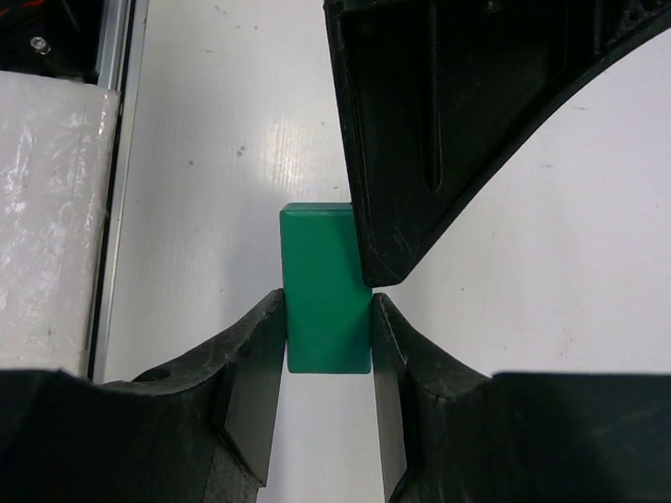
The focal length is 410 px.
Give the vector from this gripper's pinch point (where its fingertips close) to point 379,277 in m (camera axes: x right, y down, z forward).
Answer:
(0.016, -0.010, -0.022)

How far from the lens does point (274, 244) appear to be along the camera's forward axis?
32.9cm

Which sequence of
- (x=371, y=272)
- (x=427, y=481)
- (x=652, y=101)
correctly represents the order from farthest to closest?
(x=652, y=101), (x=371, y=272), (x=427, y=481)

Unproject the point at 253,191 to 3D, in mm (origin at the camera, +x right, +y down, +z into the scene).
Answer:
(-74, -46, 332)

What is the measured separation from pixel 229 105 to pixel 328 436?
276mm

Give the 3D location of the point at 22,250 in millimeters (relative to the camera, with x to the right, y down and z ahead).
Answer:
(-222, 2, 281)

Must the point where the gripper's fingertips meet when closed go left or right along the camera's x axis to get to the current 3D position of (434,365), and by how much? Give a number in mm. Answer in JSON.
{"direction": "right", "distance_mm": 24}

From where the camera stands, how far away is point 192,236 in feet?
1.03

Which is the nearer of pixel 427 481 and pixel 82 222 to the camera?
pixel 427 481

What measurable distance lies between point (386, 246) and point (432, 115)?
0.04m

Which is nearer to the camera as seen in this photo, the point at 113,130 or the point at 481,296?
the point at 113,130

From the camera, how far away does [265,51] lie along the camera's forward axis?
0.36m

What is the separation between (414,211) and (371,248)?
17 mm

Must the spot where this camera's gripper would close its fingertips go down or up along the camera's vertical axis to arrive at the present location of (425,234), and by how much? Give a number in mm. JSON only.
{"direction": "up", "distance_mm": 23}

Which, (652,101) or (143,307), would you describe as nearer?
(143,307)

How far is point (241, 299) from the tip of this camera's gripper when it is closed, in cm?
18.2

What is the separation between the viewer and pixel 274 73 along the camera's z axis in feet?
1.16

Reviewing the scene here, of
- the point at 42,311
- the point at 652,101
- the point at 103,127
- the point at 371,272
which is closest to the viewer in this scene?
the point at 371,272

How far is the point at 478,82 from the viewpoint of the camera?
10.4cm

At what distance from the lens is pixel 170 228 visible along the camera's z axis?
0.31 metres

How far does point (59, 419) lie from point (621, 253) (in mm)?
484

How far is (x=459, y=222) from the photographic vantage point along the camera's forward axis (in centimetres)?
37.3

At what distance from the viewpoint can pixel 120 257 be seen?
0.983 ft

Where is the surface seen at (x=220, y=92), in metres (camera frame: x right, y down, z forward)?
(-0.103, -0.129, 0.340)

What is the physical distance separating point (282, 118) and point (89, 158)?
151mm

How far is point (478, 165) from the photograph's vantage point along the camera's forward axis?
0.11 meters

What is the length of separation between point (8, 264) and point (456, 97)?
12.36 inches
